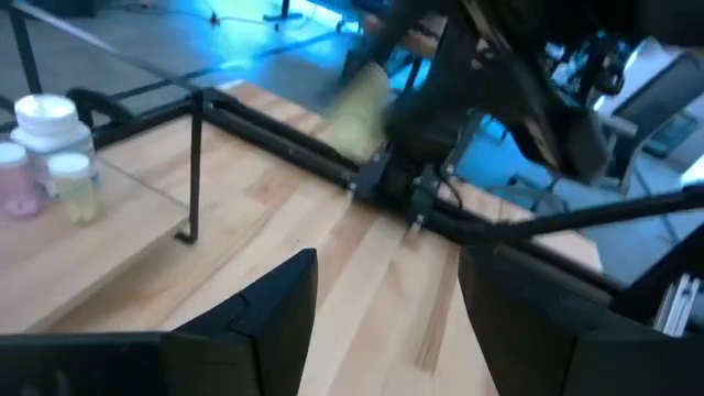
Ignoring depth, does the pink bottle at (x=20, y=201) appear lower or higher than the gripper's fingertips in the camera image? In the camera image, the pink bottle at (x=20, y=201) appears higher than the gripper's fingertips.
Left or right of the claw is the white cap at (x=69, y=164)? Left, judging by the image.
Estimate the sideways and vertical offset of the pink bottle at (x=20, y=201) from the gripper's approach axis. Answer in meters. You'd move 0.298 meters to the left and 0.048 meters down.
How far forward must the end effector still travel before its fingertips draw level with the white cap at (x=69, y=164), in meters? Something like 0.181 meters.
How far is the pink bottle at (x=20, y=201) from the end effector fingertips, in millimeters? Approximately 355 millimeters.
